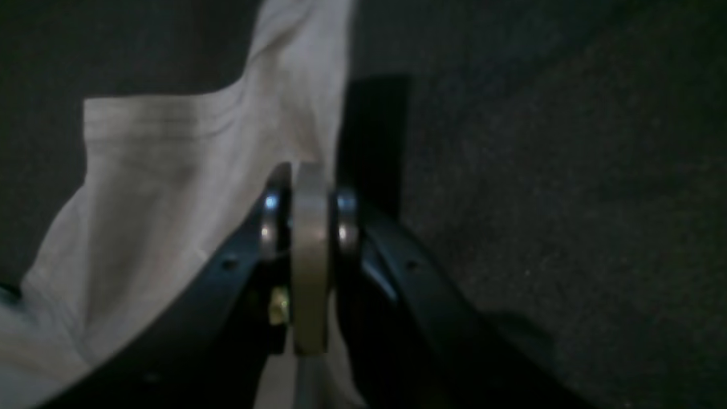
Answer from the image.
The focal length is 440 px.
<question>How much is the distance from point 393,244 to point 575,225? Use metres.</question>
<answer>0.088m</answer>
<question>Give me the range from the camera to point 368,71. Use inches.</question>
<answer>6.7in</answer>
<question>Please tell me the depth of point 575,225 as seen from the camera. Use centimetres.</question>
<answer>15.0cm</answer>
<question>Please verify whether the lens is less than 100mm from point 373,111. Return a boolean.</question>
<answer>false</answer>
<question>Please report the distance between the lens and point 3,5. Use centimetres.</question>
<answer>21.1cm</answer>
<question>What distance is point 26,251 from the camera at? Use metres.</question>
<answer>0.189m</answer>
